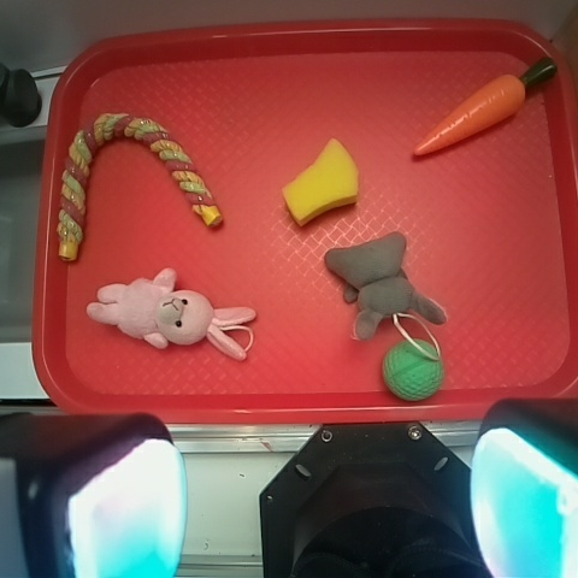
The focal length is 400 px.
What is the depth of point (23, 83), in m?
0.32
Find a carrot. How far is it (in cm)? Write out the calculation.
Pixel: (477, 113)
Edges: (474, 94), (495, 125)
Apparent size = sqrt((495 - 474)^2 + (125 - 94)^2) = 37 px
Actual size ≈ 2.9 cm
Distance = focal length * actual size / apparent size = 400 * 2.9 / 37 = 31.4 cm
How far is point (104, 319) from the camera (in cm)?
29.1
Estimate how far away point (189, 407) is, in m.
0.28
